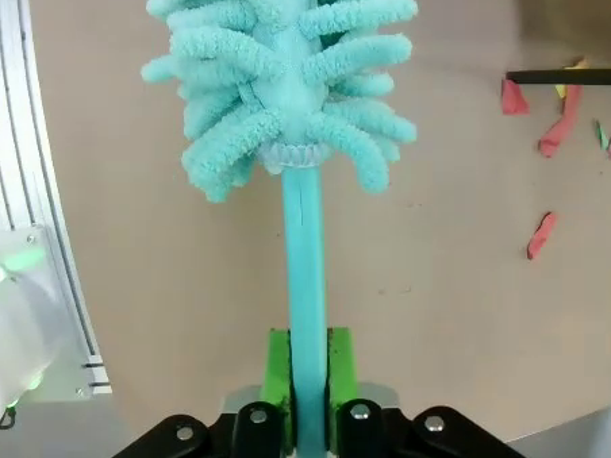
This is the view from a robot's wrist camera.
**Estimate the camera's range to point (392, 174). I need it in cm. Return JSON.**
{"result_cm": 39.8}

**What distance separates the handle at (306, 258) from the camera? I need it in cm. Return JSON.**
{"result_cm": 11.7}

**How far off is point (222, 270) from whoever took this picture? I need it in cm. Return JSON.**
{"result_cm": 40.5}

**Check which of point (14, 350) and point (149, 85) is farther from the camera. Return JSON.**
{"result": "point (14, 350)"}

